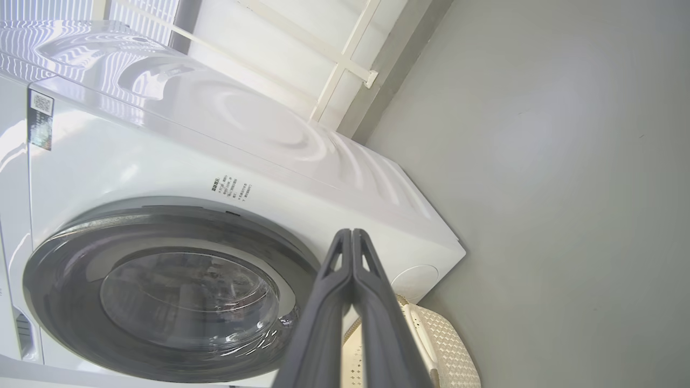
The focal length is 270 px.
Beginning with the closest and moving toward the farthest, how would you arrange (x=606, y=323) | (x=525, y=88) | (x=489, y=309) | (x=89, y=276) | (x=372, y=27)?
(x=606, y=323)
(x=89, y=276)
(x=489, y=309)
(x=525, y=88)
(x=372, y=27)

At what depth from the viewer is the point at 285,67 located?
3.321ft

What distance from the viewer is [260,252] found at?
367 millimetres

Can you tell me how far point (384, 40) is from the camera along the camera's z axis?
3.411 feet

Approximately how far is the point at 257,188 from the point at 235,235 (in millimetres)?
67

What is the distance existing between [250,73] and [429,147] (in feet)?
2.43

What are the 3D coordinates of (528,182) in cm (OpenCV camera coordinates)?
(33.4, -2.2, 46.5)

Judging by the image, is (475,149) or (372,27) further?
(372,27)

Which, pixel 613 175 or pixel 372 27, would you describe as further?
pixel 372 27

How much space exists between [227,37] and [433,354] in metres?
1.12

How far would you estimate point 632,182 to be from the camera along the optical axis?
0.33 m

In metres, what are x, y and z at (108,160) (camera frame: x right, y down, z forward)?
(-0.270, -0.041, 0.295)

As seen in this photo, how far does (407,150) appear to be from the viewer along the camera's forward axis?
2.734 feet

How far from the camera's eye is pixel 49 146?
278 millimetres

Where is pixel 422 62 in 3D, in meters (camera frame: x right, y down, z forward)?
(0.287, -0.474, 0.923)

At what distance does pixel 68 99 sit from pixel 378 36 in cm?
102.6

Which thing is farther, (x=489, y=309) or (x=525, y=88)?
(x=525, y=88)

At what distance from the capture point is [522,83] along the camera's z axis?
0.55 m

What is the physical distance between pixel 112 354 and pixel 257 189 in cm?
43.7

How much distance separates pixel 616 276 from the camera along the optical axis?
0.32 meters

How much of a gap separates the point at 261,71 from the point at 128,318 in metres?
0.89

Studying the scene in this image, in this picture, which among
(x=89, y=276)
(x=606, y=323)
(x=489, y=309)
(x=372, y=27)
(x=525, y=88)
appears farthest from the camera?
(x=372, y=27)

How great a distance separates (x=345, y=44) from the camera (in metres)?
1.01
